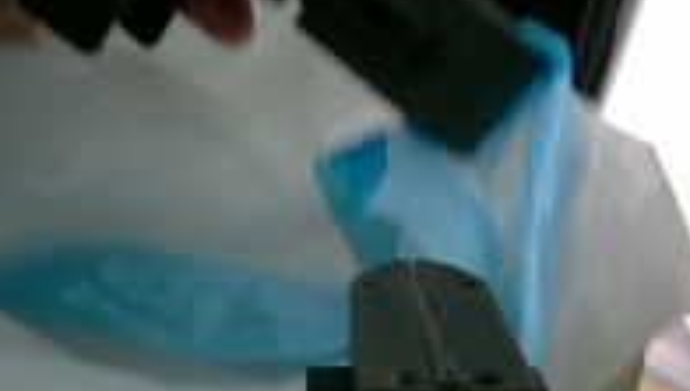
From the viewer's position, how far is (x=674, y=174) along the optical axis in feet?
5.922

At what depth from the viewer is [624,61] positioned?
185.5 cm

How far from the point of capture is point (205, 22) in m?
0.161

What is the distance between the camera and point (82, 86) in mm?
168

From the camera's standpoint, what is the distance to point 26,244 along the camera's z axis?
0.552ft

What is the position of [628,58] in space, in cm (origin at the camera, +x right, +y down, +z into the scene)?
(66.9, -32.1, 184.8)

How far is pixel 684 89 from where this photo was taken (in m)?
1.763

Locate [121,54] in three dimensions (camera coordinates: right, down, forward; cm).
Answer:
(-4.8, -3.0, 17.0)

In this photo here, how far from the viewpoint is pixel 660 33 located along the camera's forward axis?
1787 mm

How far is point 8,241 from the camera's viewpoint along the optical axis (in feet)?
0.552

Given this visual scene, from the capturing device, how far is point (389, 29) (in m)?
0.129

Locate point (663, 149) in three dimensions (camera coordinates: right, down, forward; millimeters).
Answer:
(749, -105, 1816)
